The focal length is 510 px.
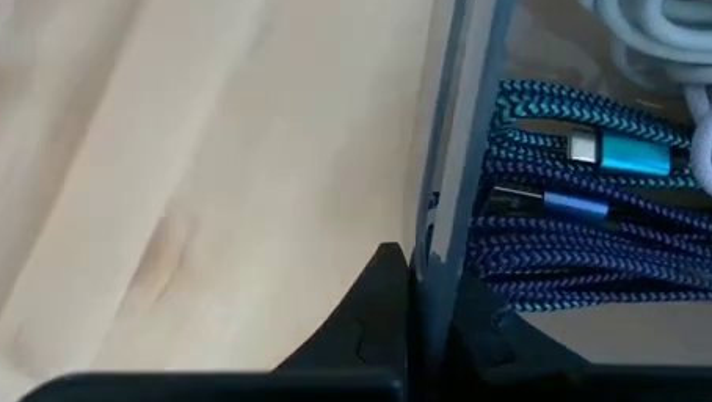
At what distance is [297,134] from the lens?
18.8cm

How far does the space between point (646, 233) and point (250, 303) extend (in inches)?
5.50

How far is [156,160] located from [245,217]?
0.042 m

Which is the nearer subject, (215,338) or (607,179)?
(607,179)

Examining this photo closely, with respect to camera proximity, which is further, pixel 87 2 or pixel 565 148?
pixel 87 2

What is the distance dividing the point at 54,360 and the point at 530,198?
206 millimetres

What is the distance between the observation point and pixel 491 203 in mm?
130

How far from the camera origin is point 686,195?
0.132m

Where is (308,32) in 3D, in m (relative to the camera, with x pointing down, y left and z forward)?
(-0.061, 0.017, 0.181)

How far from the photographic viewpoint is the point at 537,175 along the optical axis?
127mm

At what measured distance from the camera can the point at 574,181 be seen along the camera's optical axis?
4.98 inches

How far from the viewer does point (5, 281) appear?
0.710 ft

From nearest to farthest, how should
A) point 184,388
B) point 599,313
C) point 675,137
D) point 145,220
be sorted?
point 184,388 → point 675,137 → point 599,313 → point 145,220

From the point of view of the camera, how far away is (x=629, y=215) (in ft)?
0.433

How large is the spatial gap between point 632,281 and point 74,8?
214 millimetres

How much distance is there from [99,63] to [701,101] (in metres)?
0.201

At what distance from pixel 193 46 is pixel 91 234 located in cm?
8.7

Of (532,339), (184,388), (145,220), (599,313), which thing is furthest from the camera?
(145,220)

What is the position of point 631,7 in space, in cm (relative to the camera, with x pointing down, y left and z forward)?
(-4.6, -6.5, 11.7)

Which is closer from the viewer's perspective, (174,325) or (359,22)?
(359,22)

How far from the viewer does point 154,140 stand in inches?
7.74

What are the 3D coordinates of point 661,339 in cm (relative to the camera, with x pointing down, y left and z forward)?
(4.7, -10.4, 17.3)

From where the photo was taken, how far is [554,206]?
0.128m
